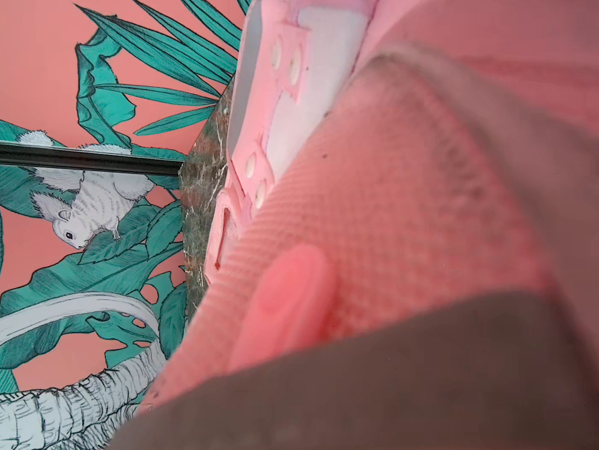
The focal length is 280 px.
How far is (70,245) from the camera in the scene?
1.842 feet

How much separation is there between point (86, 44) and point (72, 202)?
1.186 ft

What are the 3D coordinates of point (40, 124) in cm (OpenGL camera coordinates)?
(-47.7, 17.3, -48.4)

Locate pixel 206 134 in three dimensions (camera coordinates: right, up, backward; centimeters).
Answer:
(-16.7, 14.8, -49.3)

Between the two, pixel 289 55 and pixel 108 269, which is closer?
pixel 289 55

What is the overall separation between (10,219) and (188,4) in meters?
0.54

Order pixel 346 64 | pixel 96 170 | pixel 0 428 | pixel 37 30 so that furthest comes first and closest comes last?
pixel 96 170, pixel 0 428, pixel 37 30, pixel 346 64

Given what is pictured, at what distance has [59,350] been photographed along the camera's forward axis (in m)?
0.52

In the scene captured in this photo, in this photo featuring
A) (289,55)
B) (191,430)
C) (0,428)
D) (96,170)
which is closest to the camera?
(191,430)

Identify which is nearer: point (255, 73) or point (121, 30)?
point (255, 73)

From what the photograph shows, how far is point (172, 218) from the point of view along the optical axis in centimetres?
69.7

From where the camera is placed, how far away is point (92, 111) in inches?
18.64

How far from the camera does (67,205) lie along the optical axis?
573 mm

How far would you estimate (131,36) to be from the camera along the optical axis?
0.35 meters

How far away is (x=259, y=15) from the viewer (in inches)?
7.43

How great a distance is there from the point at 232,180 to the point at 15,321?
1.939ft

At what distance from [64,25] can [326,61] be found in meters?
0.41

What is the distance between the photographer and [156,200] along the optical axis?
682mm

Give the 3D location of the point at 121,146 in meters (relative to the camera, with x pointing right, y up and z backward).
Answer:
(-0.396, 0.161, -0.599)

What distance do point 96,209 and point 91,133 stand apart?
0.16m

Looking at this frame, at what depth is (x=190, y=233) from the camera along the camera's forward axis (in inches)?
23.34

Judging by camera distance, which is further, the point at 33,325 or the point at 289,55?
the point at 33,325

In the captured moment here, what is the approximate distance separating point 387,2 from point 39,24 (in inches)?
17.45
